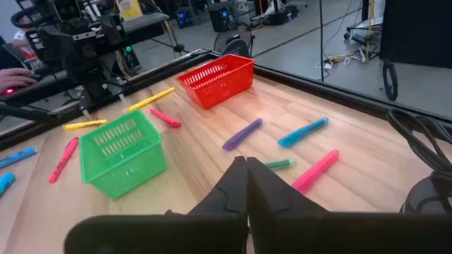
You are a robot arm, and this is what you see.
Would an arrow drawn from the gripper pointing away from the pink marker located at (305, 180) aim to the right or left?
A. right
B. left

B

Would nudging the pink marker located at (305, 180) rightward in the camera's view give it more room from the purple marker located at (234, 141)?
A. yes
B. no

A

